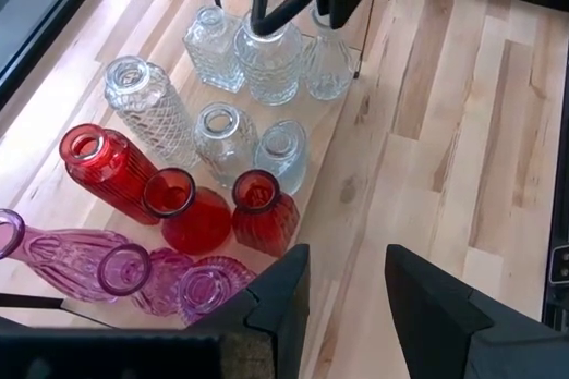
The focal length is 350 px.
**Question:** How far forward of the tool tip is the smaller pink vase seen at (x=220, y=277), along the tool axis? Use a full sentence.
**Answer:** In the pointing direction, the distance still to close between the jaws and the smaller pink vase seen at (x=220, y=277) is 11.8 cm.

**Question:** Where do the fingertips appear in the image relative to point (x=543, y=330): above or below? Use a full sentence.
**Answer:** The fingertips appear above point (x=543, y=330) in the image.

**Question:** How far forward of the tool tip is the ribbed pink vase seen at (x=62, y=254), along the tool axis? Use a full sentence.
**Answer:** In the pointing direction, the distance still to close between the jaws and the ribbed pink vase seen at (x=62, y=254) is 14.5 cm.

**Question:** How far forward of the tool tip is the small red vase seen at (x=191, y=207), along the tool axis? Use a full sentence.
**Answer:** In the pointing direction, the distance still to close between the jaws and the small red vase seen at (x=191, y=207) is 17.0 cm.

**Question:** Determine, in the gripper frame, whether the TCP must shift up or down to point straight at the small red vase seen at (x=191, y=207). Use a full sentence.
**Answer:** In gripper coordinates, pointing straight at the small red vase seen at (x=191, y=207) requires the gripper to move down.

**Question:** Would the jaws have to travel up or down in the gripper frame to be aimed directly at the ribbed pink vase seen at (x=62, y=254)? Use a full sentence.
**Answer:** To aim directly at the ribbed pink vase seen at (x=62, y=254), the end effector must shift, in its own frame, down.

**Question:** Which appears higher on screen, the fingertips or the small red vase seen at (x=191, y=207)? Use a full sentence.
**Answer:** In the photo, the small red vase seen at (x=191, y=207) appears higher than the fingertips.

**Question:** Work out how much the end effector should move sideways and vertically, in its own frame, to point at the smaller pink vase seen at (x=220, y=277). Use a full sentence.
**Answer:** Aligning the claw with the smaller pink vase seen at (x=220, y=277) in the tool frame takes 8.1 cm left and 8.1 cm down.

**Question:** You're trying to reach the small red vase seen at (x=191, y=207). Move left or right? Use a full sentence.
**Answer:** With respect to the fingers, the small red vase seen at (x=191, y=207) is located on the left.

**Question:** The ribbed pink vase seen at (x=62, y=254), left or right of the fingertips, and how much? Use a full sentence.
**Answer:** The left/right displacement of the ribbed pink vase seen at (x=62, y=254) relative to the tool tip is 21.3 cm left.

